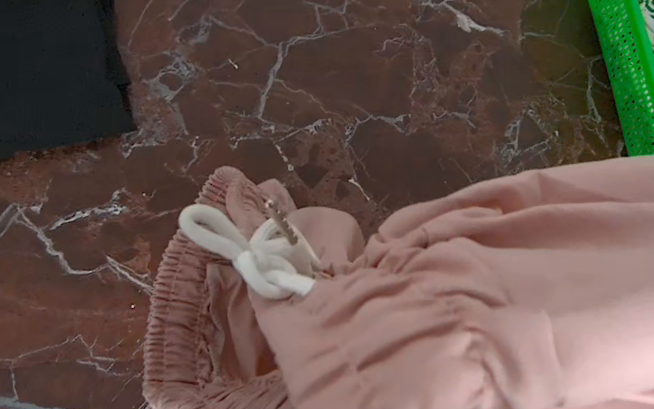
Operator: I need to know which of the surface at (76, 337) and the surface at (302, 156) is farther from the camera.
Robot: surface at (302, 156)
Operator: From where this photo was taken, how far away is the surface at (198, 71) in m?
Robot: 0.511
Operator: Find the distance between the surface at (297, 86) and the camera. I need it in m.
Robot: 0.531
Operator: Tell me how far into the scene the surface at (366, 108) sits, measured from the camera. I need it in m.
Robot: 0.543
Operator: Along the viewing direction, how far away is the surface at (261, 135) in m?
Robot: 0.512
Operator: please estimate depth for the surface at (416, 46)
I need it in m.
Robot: 0.577
